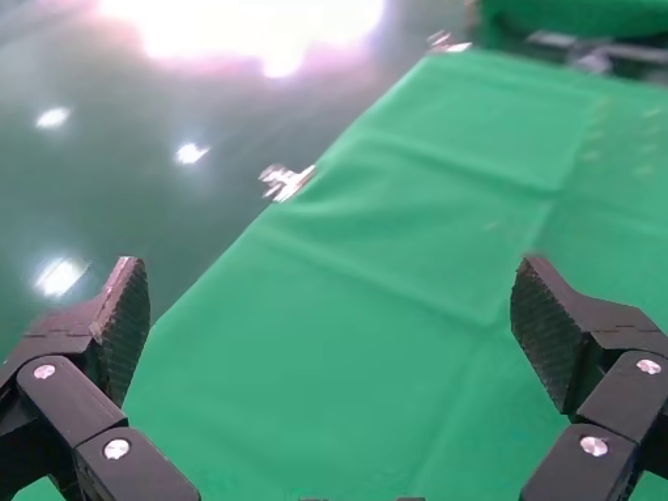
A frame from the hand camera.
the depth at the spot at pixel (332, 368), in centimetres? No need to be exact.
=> 56 centimetres.
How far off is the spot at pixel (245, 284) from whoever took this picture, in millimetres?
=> 628 millimetres.
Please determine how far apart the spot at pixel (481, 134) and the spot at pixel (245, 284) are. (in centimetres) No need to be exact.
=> 43 centimetres.
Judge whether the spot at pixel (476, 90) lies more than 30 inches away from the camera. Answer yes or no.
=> Yes.
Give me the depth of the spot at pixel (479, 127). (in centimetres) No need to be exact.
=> 85 centimetres.
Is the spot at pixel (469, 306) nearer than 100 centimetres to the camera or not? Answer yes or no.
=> Yes.
